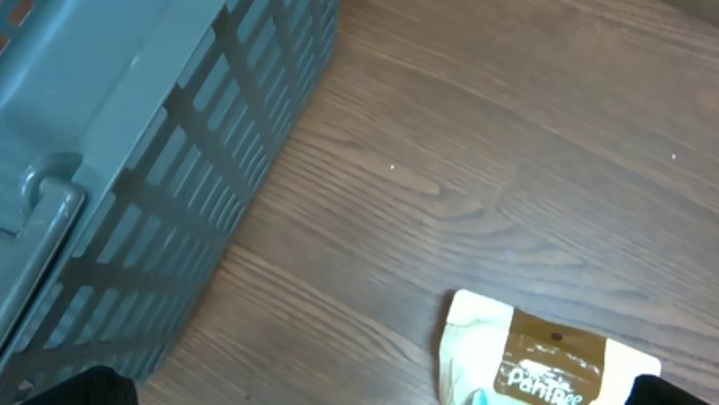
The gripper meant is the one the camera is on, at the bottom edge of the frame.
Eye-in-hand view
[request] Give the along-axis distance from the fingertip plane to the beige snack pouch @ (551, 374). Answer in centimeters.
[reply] 20.0 centimeters.
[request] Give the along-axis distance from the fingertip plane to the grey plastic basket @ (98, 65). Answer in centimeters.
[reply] 36.9 centimeters.
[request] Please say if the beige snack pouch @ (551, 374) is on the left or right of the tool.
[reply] Looks like right.
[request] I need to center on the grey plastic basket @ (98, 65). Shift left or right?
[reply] Left, I think.
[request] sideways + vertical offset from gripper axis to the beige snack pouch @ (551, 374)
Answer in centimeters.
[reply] Shift 12.4 centimeters right and 18.2 centimeters down.
